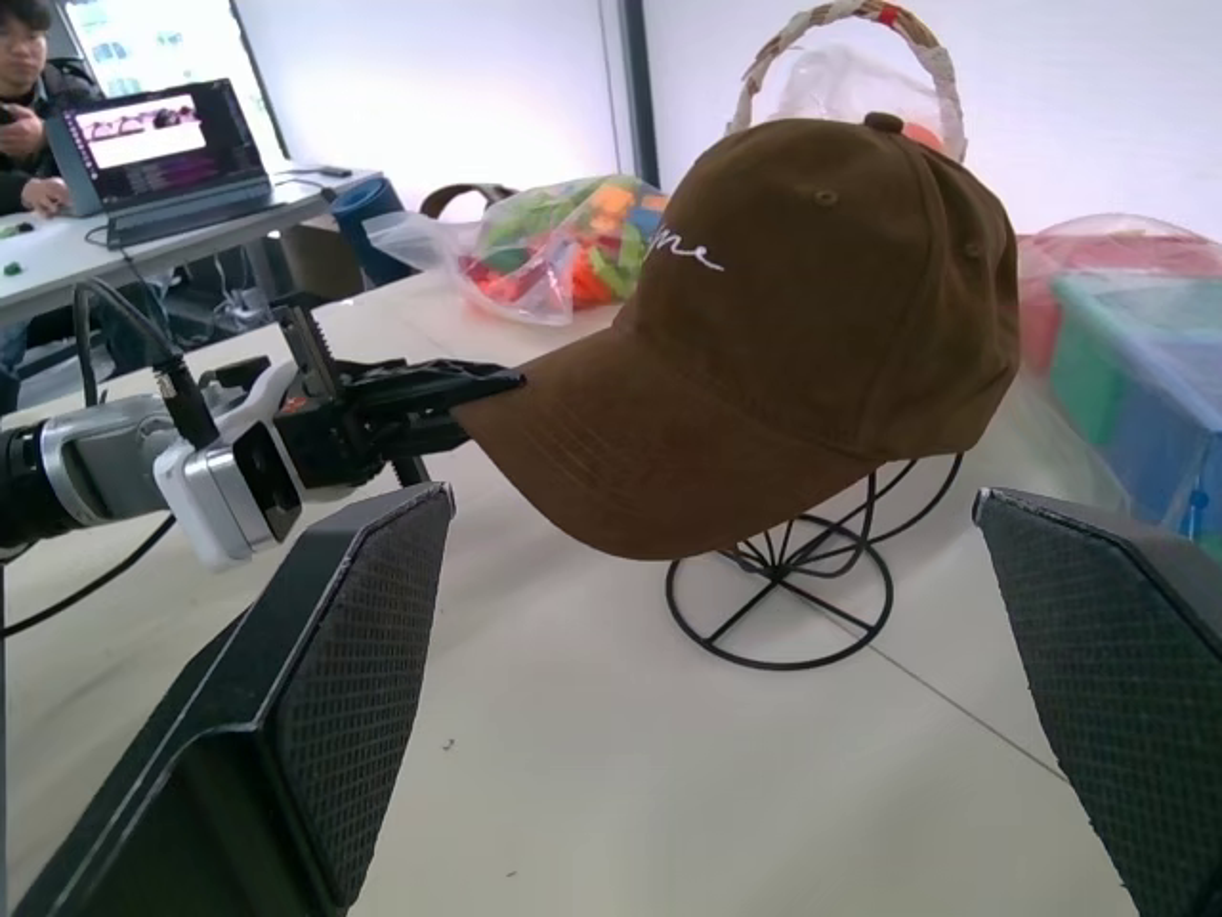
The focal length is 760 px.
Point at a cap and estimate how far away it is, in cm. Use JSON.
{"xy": [816, 329], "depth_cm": 28.3}
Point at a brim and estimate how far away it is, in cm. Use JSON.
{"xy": [638, 463], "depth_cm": 28.7}
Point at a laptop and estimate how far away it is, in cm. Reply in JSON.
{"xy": [163, 161], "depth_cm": 154.9}
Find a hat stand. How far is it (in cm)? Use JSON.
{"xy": [783, 564], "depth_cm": 42.1}
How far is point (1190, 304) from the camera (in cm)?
41.9
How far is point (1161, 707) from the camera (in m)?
0.07
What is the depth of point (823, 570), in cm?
41.9
